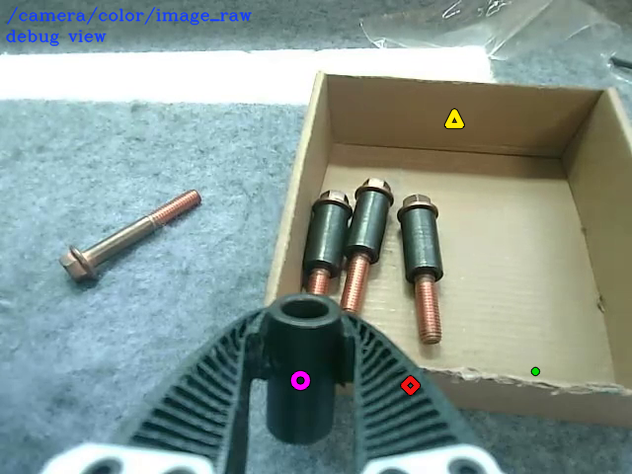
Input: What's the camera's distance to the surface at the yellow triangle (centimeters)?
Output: roughly 24.9 centimetres
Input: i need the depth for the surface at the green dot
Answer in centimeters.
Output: roughly 19.3 centimetres
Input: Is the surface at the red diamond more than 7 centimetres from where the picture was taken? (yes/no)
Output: yes
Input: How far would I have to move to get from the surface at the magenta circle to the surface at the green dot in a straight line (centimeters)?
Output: roughly 12.7 centimetres
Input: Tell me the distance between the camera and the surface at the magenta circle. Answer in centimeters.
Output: roughly 11.4 centimetres
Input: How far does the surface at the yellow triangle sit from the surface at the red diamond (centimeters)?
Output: roughly 19.1 centimetres
